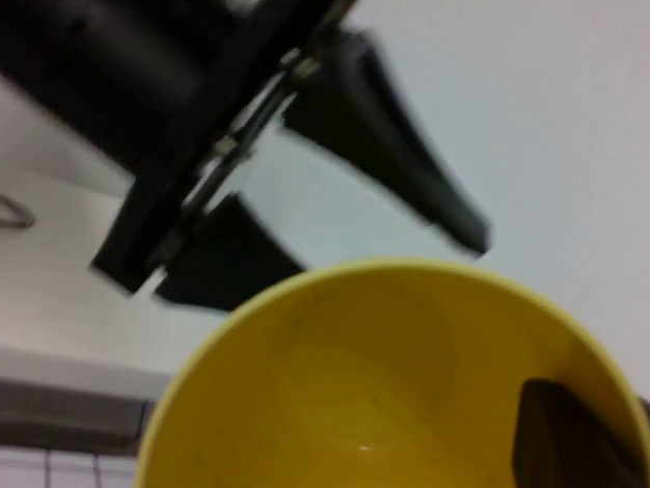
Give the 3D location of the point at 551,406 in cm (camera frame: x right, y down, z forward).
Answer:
(3.6, 2.6, 10.0)

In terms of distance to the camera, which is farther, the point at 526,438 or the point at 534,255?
the point at 534,255

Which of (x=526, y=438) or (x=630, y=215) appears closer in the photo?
(x=526, y=438)

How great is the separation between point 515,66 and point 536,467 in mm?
602

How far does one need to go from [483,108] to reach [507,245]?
0.471 feet

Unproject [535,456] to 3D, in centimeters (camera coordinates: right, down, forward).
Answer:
(3.3, 3.4, 10.1)

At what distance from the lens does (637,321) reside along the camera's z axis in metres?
0.624

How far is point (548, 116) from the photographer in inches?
24.95

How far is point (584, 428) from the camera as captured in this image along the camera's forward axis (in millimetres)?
93

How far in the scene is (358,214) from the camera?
715 millimetres

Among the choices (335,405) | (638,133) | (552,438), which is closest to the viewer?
(552,438)

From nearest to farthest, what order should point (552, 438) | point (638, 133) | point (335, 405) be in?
point (552, 438) < point (335, 405) < point (638, 133)

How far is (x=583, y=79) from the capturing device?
62.1 centimetres

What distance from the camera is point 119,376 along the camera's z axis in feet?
1.872

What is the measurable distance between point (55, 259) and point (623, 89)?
61.4 cm

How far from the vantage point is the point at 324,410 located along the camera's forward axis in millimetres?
148

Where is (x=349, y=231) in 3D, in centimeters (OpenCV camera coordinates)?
(2.8, -1.5, 72.1)

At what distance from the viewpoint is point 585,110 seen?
2.042ft

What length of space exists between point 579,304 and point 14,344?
1.750 feet

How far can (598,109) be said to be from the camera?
618 millimetres

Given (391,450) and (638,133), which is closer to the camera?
(391,450)

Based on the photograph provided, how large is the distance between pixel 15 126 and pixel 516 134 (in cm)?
63.5

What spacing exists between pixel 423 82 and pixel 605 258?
0.256 meters
